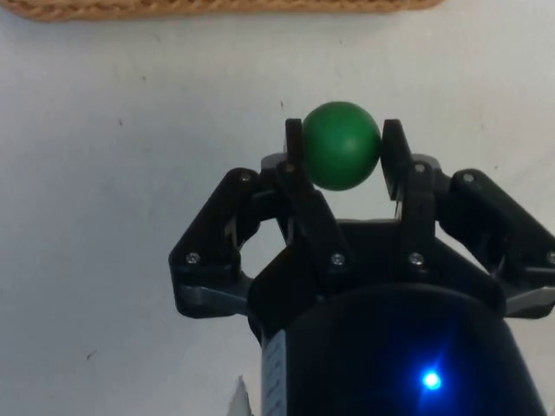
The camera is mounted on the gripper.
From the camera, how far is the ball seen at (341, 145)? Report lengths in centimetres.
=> 20.7 centimetres or so.
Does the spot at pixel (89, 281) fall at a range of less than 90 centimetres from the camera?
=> yep
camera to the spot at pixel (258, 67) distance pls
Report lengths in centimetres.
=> 40.3 centimetres from the camera.
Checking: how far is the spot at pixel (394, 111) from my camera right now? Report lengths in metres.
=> 0.434 metres from the camera.
